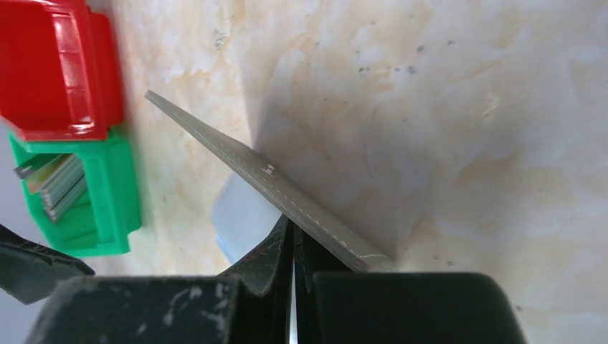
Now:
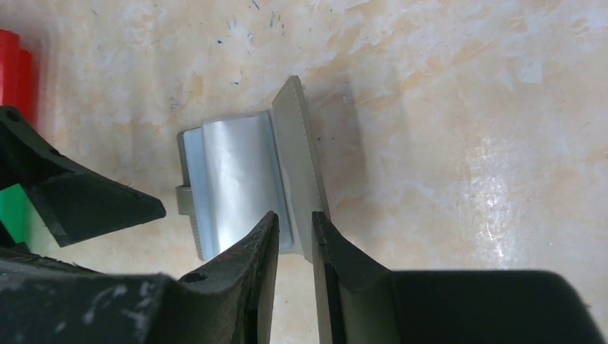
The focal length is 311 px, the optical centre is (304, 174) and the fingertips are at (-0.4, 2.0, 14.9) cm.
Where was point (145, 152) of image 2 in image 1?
[200, 108]
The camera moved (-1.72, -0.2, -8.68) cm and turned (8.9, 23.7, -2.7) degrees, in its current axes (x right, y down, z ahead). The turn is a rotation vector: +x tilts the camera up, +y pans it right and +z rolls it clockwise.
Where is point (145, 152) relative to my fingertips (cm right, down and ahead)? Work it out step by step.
In image 1: (200, 108)
Lens distortion: small
Corrected for the turn = (200, 108) rotated by (-8.9, -23.7, 2.7) degrees = (31, 137)
Disparity in x = 31 - 145 = -114 px
Pixels from centre = 31 - 304 = -273 px
Depth = (focal length * move right - pixels from centre * move ahead) / disparity = (311 * (-1.72) - (-273) * (-8.68)) / (-114) = (-534.92 - 2369.64) / (-114) = -2904.56 / (-114) = 25.5 cm
Right of the camera = (x - centre x) * depth / focal length = (145 - 304) * 25.5 / 311 = -13.0 cm
Down from the camera = (y - centre y) * depth / focal length = (152 - 174) * 25.5 / 311 = -1.8 cm
Offset = (right, down, depth) - fingertips = (-13.0, -1.8, 25.5) - (-0.4, 2.0, 14.9) = (-12.6, -3.8, 10.6) cm
Would the fingertips close on that exact spot? no
